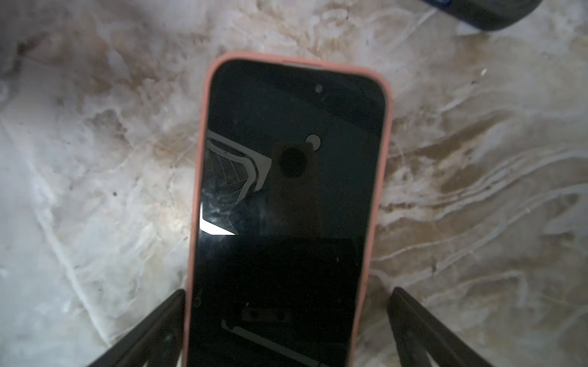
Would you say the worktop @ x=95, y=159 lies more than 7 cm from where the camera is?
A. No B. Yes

B. Yes

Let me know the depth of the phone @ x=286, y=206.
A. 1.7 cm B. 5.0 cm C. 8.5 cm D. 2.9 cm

C. 8.5 cm

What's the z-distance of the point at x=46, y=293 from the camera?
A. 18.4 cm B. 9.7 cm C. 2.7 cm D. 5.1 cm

B. 9.7 cm

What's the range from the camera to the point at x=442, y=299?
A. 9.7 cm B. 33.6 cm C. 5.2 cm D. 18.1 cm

A. 9.7 cm

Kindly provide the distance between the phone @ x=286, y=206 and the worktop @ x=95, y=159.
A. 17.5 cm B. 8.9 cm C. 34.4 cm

B. 8.9 cm

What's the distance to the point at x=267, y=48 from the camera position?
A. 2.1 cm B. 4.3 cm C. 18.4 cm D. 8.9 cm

D. 8.9 cm

